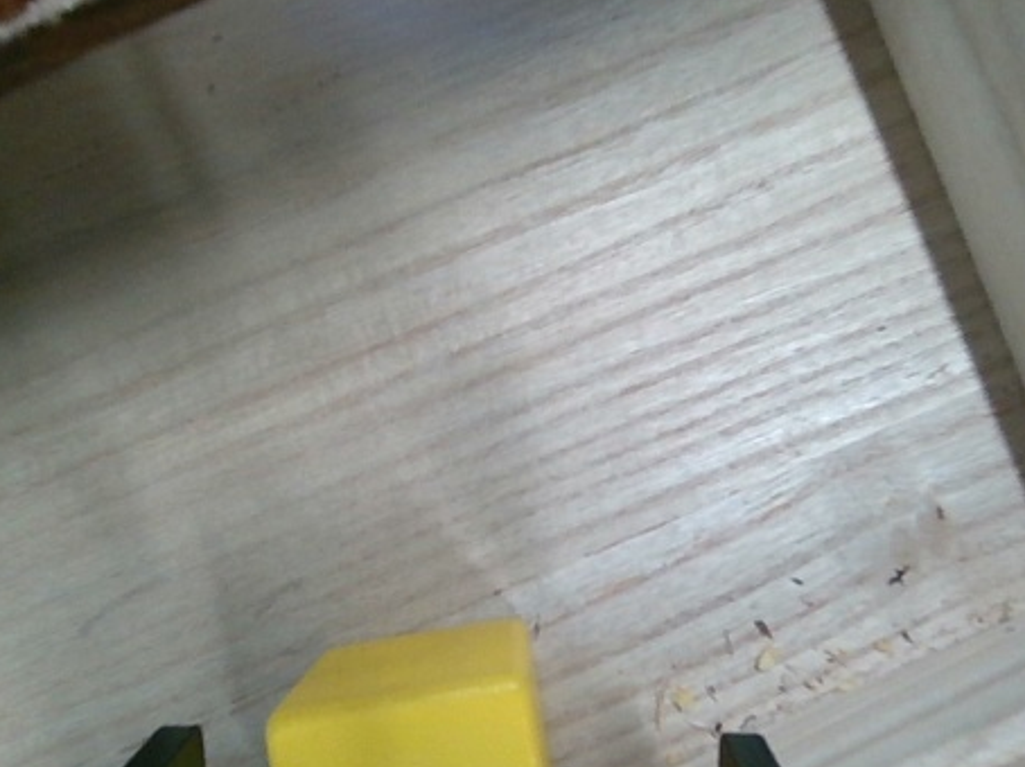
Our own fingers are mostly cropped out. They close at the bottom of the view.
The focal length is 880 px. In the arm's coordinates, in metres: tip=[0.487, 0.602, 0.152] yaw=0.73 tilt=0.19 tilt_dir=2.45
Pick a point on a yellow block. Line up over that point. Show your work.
Yellow block: at (409, 743)
Where the gripper would land: (469, 754)
Error right in the picture ≈ -0.010 m
Error up in the picture ≈ 0.004 m
Picture right, in the arm's axes = (cos(yaw), sin(yaw)) = (cos(0.73), sin(0.73)) = (0.745, 0.667)
Picture up, in the arm's axes = (-sin(yaw), cos(yaw)) = (-0.667, 0.745)
Move = error right · picture right + error up · picture up = -0.010 · (0.745, 0.667) + 0.004 · (-0.667, 0.745) = (-0.010, -0.004) m
New position = tip + move = (0.487, 0.602) + (-0.010, -0.004) = (0.477, 0.598) m
Length of the move = √((-0.010)² + (-0.004)²) = 0.011 m
Already lined up (within 0.02 m)? 0.011 < 0.02, so yes
